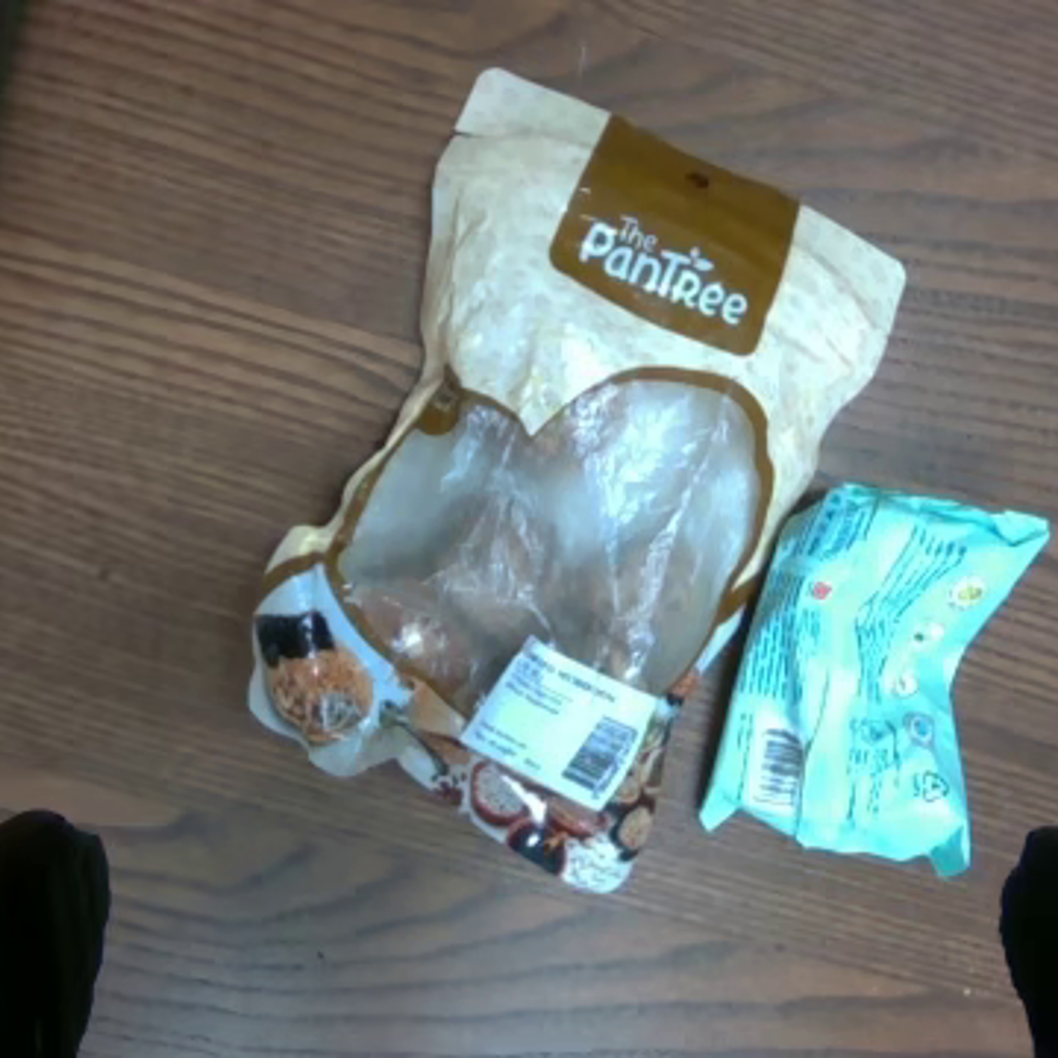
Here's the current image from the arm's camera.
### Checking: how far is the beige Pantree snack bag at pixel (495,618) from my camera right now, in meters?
Its depth is about 0.276 m.

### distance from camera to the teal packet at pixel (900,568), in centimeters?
Roughly 28.5 cm.

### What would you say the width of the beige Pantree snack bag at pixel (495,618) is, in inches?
Approximately 4.7 in.

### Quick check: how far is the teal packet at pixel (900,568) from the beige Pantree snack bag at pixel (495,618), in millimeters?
It comes to 122 mm.

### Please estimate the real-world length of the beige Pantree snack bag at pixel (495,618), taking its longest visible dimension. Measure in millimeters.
close to 212 mm

